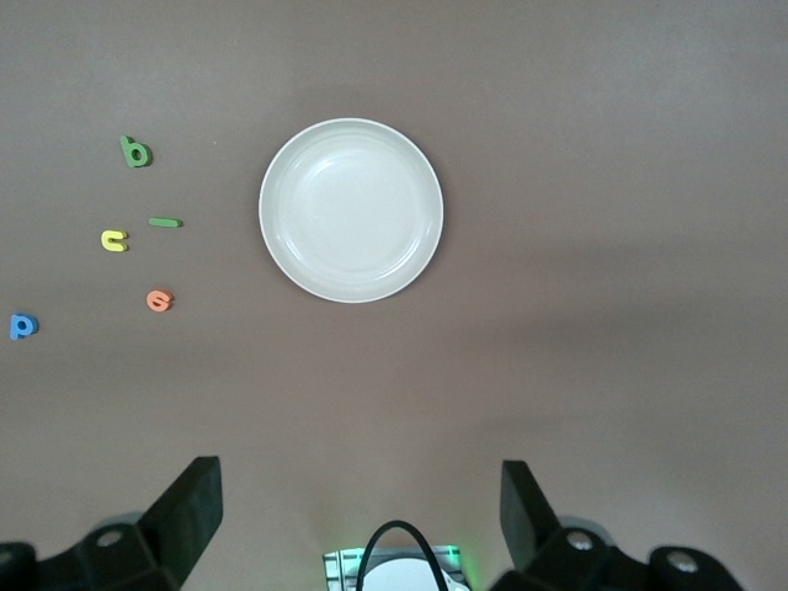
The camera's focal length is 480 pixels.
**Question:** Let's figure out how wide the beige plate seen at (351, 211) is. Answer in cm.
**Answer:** 20.0 cm

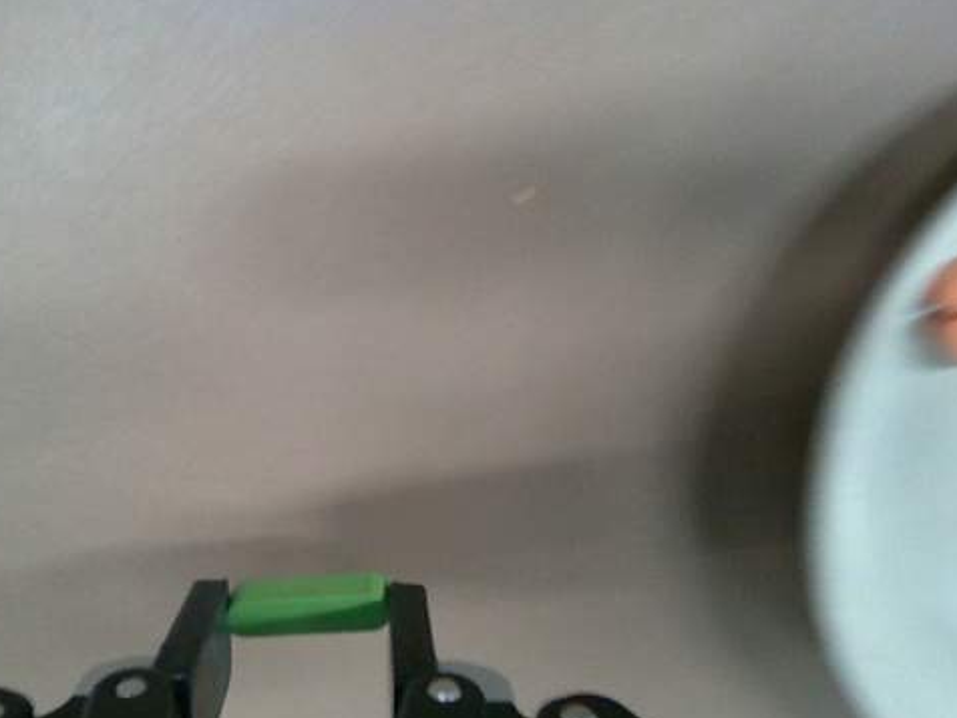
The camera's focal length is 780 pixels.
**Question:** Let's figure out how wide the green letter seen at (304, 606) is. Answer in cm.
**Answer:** 1.1 cm

